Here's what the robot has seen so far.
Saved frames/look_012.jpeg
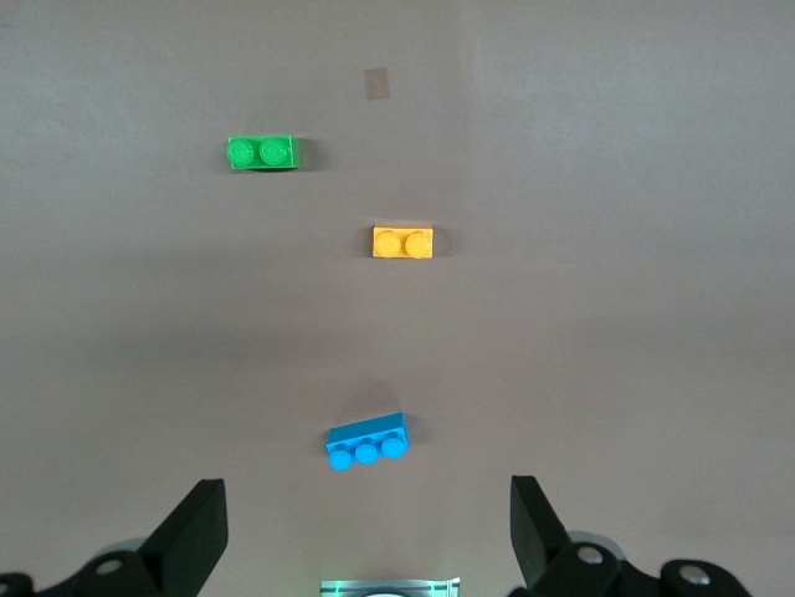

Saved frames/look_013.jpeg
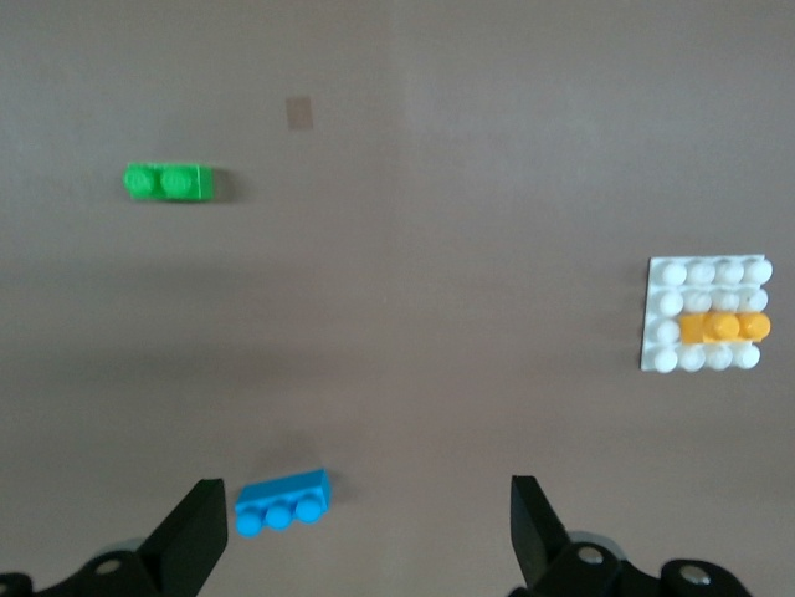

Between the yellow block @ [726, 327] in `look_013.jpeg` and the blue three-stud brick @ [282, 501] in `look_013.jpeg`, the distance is 485 mm.
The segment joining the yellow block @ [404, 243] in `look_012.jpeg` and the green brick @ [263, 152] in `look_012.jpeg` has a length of 165 mm.
